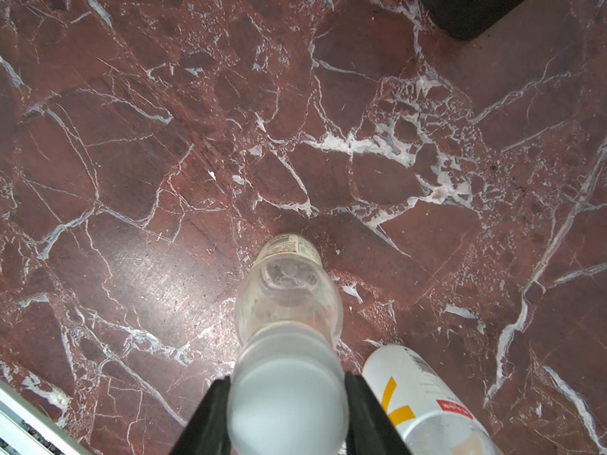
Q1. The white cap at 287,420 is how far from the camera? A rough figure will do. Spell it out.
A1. Eight centimetres.

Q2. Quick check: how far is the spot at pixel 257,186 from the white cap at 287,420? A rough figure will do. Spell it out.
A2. Twenty-two centimetres.

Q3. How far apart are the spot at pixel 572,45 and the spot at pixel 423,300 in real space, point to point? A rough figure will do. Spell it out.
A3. Twenty-seven centimetres.

